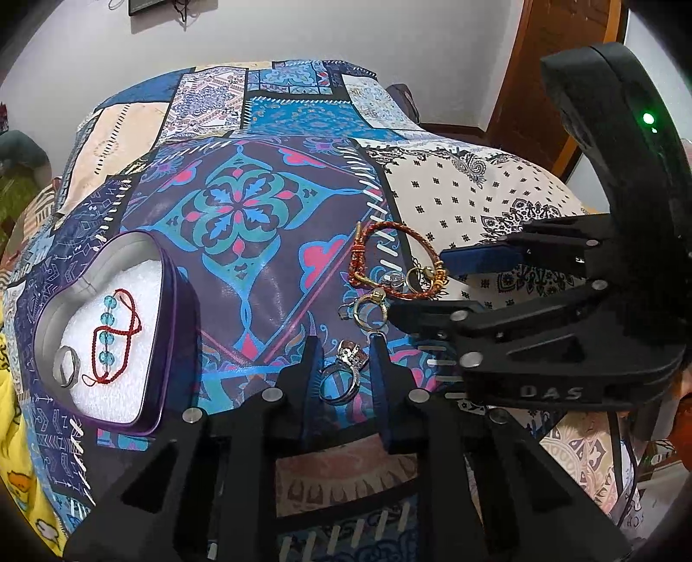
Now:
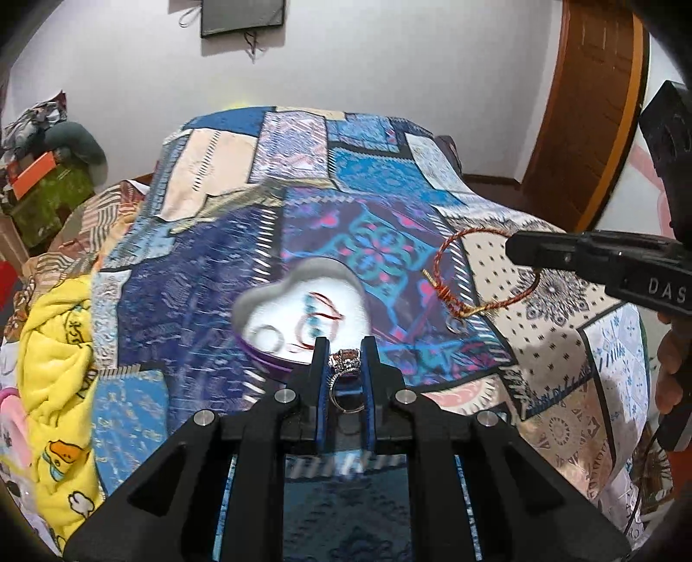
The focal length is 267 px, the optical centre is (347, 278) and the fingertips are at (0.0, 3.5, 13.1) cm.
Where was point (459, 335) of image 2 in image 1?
[371, 338]
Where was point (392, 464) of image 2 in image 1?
out of view
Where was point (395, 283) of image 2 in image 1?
[256, 255]
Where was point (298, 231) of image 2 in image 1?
[142, 200]
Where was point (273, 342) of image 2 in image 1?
[70, 372]
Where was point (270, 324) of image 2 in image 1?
[69, 345]
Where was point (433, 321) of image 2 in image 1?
[322, 315]
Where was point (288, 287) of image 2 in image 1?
[103, 283]
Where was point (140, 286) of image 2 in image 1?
[26, 298]
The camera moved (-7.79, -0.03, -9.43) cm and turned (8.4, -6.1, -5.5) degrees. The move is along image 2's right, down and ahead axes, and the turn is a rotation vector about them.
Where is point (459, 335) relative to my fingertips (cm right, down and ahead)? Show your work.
Match in image 1: (371, 338)
Lens distortion: too large to triangulate
Depth: about 22.0 cm
Right of the camera: about 10.0 cm
Down from the camera: about 5.1 cm
From the fingertips = (right, down, depth) - fingertips = (10.0, 5.1, 22.0) - (0.0, 3.5, 13.1) = (10.0, 1.6, 8.9) cm
Would closing now pinch that exact spot? no
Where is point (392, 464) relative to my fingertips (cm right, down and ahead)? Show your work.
Match in image 1: out of view, so can't triangulate
Depth: about 12.9 cm
Right of the camera: about 2.7 cm
Down from the camera: about 11.1 cm
From the fingertips = (right, down, depth) - fingertips = (2.7, 11.1, 12.9) - (0.0, 3.5, 13.1) = (2.7, 7.6, -0.2) cm
Would closing now pinch that exact spot? no
